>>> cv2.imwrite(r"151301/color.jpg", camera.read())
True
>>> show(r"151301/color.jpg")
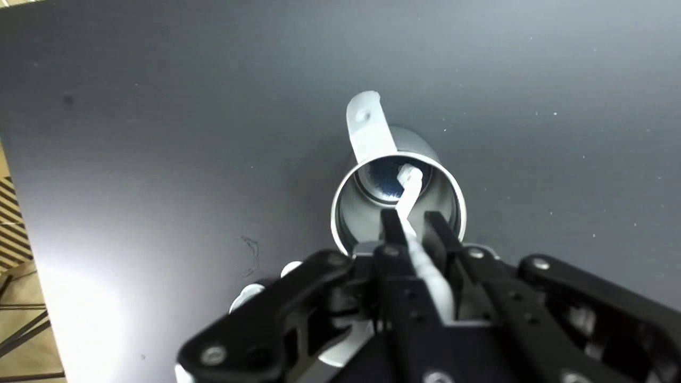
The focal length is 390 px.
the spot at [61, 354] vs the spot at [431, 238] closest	the spot at [431, 238]
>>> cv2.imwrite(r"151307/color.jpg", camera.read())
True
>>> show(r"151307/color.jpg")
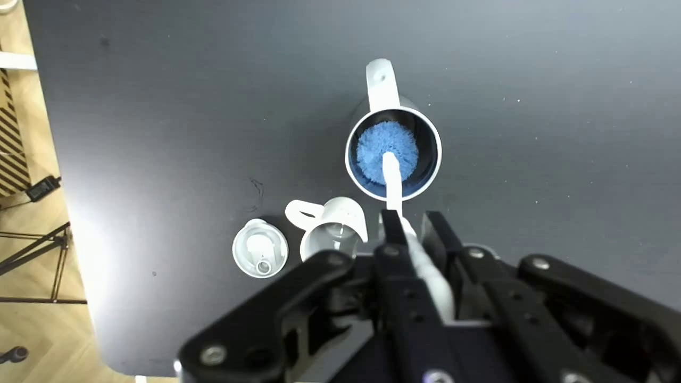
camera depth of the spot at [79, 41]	56.0 cm
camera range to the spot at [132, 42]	55.5 cm
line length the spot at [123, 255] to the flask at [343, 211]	40.0 cm
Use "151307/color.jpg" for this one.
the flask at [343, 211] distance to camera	50.9 cm
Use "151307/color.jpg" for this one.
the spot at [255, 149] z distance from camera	58.3 cm
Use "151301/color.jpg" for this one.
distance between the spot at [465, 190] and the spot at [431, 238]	32.8 cm
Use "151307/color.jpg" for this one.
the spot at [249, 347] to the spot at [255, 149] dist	52.0 cm
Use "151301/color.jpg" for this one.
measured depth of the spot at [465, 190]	46.4 cm
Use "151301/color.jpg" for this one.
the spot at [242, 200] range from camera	49.6 cm
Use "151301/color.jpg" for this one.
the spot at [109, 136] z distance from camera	49.9 cm
